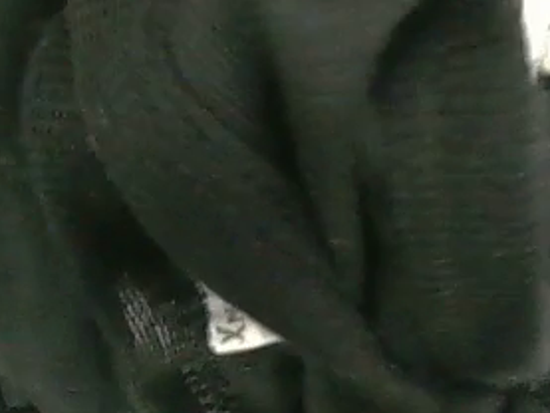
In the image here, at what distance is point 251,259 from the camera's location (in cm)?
11.7

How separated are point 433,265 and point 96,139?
2.10 inches

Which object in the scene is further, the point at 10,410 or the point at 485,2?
the point at 10,410

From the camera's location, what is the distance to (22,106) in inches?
4.88

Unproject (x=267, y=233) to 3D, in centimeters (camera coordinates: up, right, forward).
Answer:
(-0.4, -0.1, 11.6)

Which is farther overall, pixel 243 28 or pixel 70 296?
pixel 70 296

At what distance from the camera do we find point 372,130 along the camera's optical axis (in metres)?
0.115

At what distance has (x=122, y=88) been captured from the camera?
112 millimetres

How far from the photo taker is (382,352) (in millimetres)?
122

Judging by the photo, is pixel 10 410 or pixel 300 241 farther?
pixel 10 410

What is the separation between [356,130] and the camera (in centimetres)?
11.5

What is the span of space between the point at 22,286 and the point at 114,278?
0.017 metres

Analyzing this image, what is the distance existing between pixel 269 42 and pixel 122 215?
37 millimetres

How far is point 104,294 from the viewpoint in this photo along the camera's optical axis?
12.8 centimetres

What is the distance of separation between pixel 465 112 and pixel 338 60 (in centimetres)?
1.9

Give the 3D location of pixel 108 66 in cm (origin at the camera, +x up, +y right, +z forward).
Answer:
(1.9, -2.3, 11.3)

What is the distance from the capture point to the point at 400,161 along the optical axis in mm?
114

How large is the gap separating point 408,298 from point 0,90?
7.1cm

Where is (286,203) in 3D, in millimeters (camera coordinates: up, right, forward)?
(0, 2, 116)

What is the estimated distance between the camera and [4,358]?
0.442 ft

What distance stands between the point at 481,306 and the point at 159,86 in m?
0.058
